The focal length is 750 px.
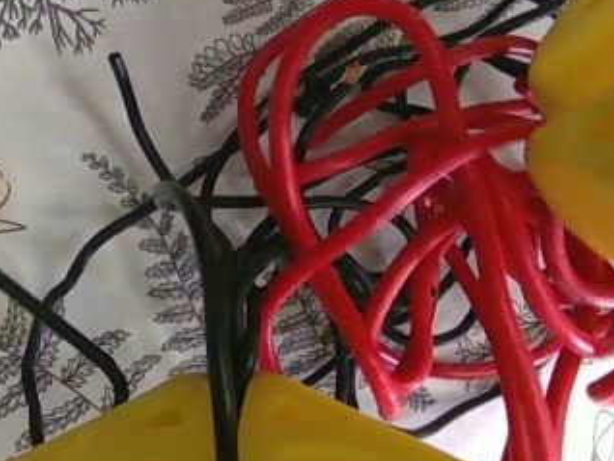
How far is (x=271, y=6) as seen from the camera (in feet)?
0.400

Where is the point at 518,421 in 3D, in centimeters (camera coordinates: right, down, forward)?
(2.7, 2.4, 10.5)

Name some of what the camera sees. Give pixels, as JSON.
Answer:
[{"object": "red cable", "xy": [439, 182]}, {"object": "dark cable", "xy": [211, 261]}]

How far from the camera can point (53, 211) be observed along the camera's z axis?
0.108 metres

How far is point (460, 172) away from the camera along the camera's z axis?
0.339ft

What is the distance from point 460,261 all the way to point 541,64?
31mm

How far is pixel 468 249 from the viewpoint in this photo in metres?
0.124

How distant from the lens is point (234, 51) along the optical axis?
0.119 m

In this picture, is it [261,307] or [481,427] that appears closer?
[261,307]

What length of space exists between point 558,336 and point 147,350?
0.199 feet

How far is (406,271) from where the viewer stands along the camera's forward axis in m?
0.108

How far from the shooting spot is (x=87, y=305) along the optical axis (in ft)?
0.362

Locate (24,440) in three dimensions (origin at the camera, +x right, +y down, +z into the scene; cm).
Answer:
(-4.0, 3.0, 10.7)

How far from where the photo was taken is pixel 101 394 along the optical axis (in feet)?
0.365

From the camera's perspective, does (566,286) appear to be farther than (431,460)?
Yes

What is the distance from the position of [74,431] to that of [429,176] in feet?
0.175

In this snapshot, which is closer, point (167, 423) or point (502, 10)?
point (167, 423)

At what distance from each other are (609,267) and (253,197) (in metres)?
0.054
